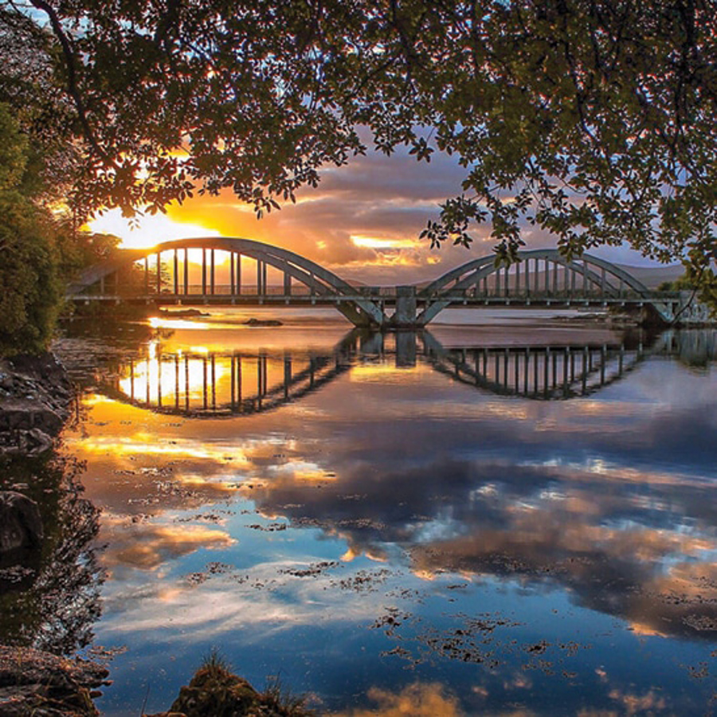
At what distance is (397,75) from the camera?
389 inches

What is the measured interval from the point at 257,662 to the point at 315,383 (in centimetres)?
2865

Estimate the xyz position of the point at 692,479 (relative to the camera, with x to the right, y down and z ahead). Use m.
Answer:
(7.22, 2.61, 16.64)

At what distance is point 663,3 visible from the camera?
27.1 ft

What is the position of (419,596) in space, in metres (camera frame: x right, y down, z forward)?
(0.74, 2.89, 9.35)

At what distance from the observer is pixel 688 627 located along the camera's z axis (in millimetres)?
8555

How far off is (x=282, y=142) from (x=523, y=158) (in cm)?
366

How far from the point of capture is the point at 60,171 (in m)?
37.5

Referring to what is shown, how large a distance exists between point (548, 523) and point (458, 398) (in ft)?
61.9

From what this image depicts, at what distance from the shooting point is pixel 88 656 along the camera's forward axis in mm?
7660

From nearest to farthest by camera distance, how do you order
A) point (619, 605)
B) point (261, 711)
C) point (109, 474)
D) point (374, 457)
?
1. point (261, 711)
2. point (619, 605)
3. point (109, 474)
4. point (374, 457)

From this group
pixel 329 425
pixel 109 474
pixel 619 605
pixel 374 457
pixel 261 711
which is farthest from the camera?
pixel 329 425

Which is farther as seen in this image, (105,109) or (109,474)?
(109,474)

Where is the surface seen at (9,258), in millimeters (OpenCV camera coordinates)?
(-11083, -3172, 24422)

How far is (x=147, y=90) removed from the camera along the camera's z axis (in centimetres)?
1006

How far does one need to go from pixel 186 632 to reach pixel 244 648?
74 centimetres

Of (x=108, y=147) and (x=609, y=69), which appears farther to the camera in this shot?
(x=108, y=147)

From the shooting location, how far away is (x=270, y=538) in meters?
11.5

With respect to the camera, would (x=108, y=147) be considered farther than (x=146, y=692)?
Yes

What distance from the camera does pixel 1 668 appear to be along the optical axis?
609 centimetres

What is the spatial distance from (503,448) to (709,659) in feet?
40.6

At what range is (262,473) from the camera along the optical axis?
16172 mm

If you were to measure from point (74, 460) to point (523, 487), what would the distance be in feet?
31.1
